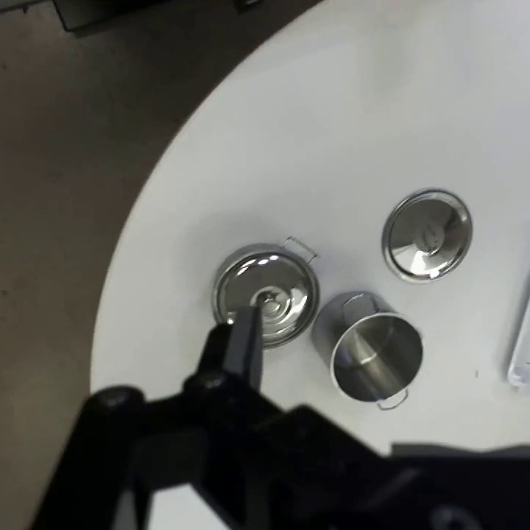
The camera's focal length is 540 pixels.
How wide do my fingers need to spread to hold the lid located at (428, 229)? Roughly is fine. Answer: About 95 mm across.
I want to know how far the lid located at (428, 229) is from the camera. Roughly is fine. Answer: Approximately 533 mm.
